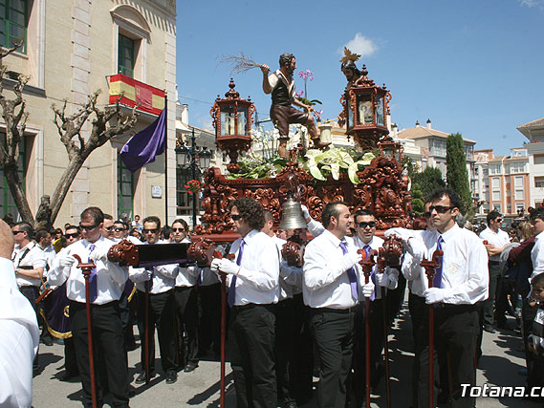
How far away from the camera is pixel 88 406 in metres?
5.10

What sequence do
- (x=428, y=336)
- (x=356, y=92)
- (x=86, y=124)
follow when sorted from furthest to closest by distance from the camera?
(x=86, y=124) > (x=356, y=92) > (x=428, y=336)

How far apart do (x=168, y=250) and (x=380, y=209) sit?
2.86 m

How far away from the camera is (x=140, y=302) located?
6.69m

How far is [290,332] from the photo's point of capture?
5.53 m

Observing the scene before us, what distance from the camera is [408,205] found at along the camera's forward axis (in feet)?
23.4

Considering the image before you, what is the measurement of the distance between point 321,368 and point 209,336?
12.0 feet

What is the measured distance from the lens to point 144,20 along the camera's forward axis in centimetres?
1889

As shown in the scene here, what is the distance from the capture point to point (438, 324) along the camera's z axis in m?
4.21

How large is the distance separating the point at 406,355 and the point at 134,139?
11.1 meters

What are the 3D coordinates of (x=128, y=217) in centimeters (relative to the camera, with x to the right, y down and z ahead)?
(-574, 53, 1832)

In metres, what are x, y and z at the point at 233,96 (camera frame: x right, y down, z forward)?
(-0.61, -1.74, 7.33)

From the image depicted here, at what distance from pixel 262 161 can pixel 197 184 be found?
245 inches

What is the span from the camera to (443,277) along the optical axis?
13.9ft

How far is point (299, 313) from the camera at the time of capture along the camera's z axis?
19.0 ft

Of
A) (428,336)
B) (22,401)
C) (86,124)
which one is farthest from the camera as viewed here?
(86,124)

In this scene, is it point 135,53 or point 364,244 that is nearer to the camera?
point 364,244

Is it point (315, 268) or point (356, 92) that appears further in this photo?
point (356, 92)

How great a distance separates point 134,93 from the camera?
1784cm

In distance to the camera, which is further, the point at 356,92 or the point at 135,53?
the point at 135,53

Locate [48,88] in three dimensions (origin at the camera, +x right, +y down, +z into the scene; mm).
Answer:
(-7424, -3840, 15212)

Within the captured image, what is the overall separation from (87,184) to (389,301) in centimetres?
1257

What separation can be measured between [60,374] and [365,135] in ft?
19.1
